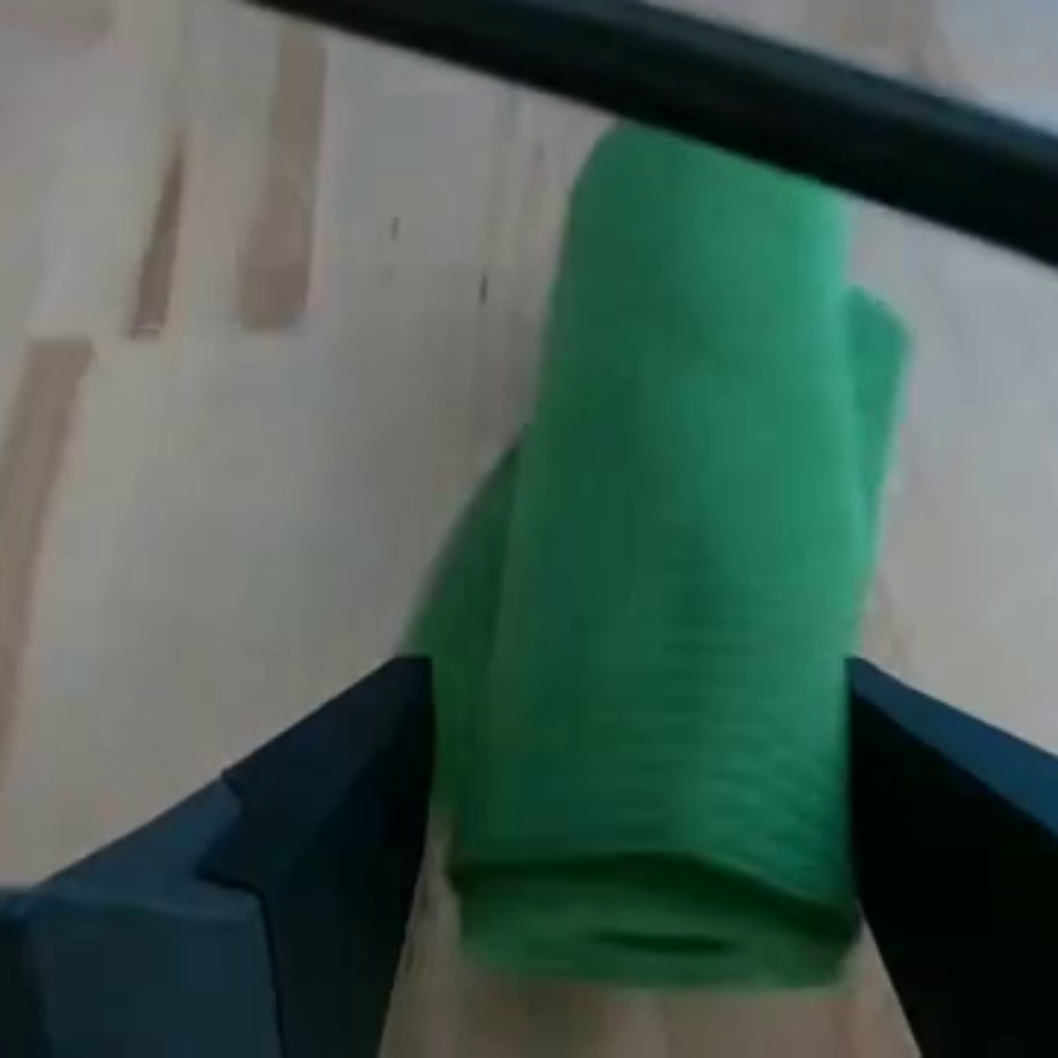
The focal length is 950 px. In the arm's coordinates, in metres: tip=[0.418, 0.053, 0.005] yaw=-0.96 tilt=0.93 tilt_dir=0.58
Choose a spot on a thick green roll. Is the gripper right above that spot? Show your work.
Thick green roll: pixel (636, 621)
Going straight down, the gripper lands at: (633, 693)
Error right in the image ≈ -0.003 m
Error up in the image ≈ -0.002 m
Image right, in the arm's axes = (cos(yaw), sin(yaw)) = (cos(-0.96), sin(-0.96)) = (0.574, -0.819)
Image up, in the arm's axes = (-sin(yaw), cos(yaw)) = (0.819, 0.574)
Move = error right × image right + error up × image up = -0.003 × (0.574, -0.819) + (-0.002) × (0.819, 0.574) = (-0.003, 0.001) m
New position = tip + move = (0.418, 0.053) + (-0.003, 0.001) = (0.415, 0.054) m
Length of the move = √((-0.003)² + 0.001²) = 0.003 m
Lined up (within 0.02 m)? 0.003 < 0.02, so yes
